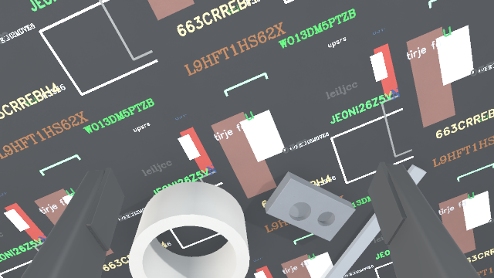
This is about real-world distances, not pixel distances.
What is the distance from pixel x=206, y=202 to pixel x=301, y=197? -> approximately 9 centimetres
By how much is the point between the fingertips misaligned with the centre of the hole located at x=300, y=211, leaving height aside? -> approximately 14 centimetres
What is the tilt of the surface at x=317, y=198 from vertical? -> approximately 90 deg
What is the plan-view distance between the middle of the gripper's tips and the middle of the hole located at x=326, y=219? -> approximately 16 centimetres
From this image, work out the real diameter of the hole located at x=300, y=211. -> approximately 2 centimetres
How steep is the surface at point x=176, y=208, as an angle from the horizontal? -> approximately 90 deg
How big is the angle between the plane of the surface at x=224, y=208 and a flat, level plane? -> approximately 90 deg
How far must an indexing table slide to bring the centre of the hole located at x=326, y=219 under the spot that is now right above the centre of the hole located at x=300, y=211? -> approximately 3 centimetres
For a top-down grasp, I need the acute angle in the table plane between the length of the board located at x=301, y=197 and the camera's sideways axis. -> approximately 30 deg
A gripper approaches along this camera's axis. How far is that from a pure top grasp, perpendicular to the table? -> approximately 24 deg
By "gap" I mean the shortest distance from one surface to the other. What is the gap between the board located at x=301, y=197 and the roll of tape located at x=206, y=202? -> approximately 2 centimetres
